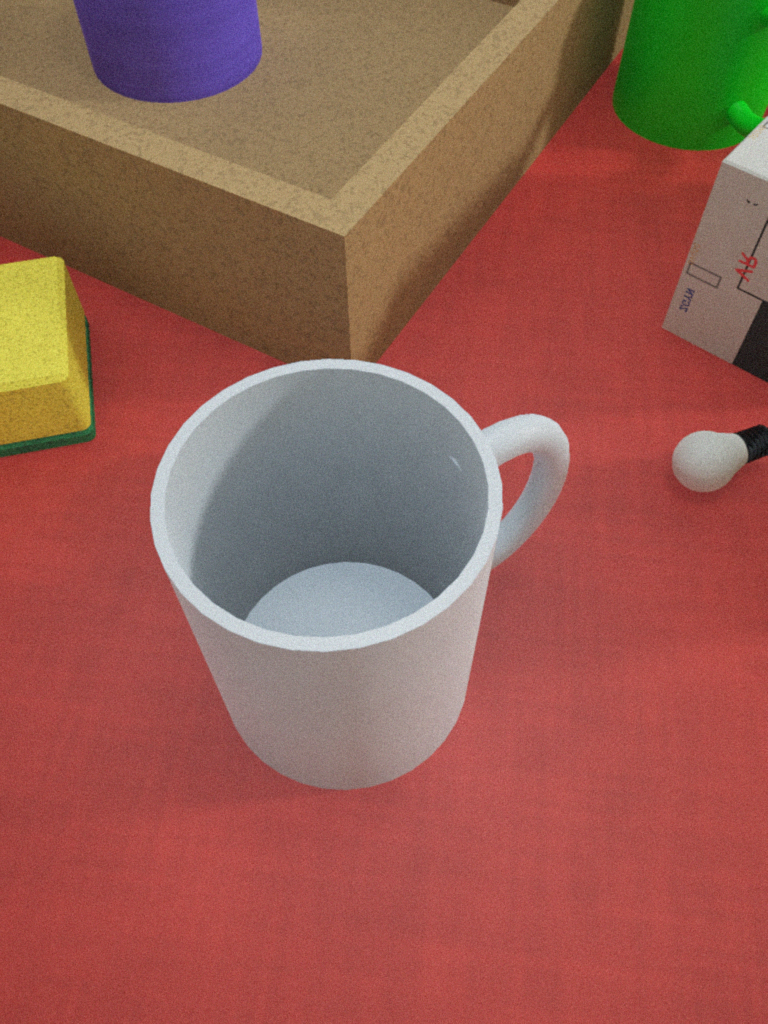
In the depth comparison of the mug located at (341, 552) and the spot at pixel (292, 759), the closer one is the spot at pixel (292, 759).
The camera is separated from the bulb located at (717, 456) by 29 cm.
The spot at pixel (440, 185) is at a depth of 32 cm.
Seen from the camera, the spot at pixel (385, 411) lies at a depth of 22 cm.
